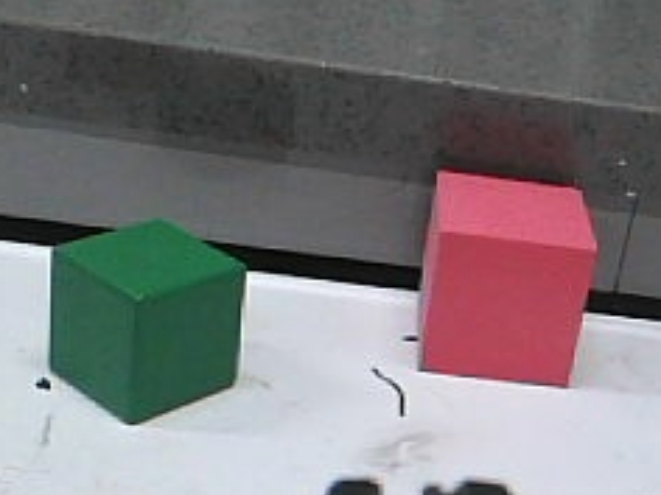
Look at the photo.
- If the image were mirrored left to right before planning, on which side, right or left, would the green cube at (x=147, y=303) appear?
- Right
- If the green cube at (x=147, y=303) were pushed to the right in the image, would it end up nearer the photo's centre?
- Yes
